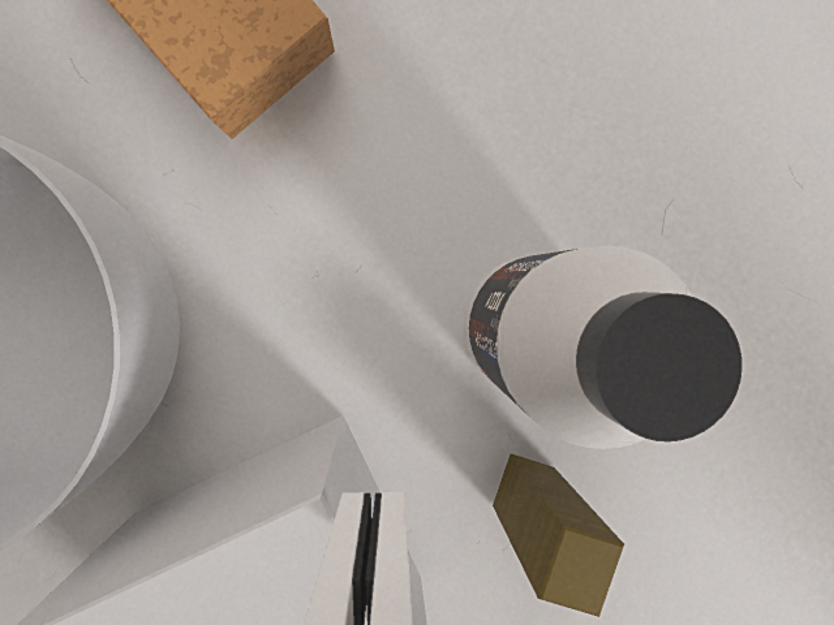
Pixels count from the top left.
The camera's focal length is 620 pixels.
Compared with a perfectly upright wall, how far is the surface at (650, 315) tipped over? 90°.
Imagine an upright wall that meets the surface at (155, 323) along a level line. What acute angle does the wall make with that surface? 3°.
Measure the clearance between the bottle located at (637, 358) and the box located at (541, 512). 24 mm.
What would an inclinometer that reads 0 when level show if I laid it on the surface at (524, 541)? 90°.
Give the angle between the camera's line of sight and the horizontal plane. 85°.
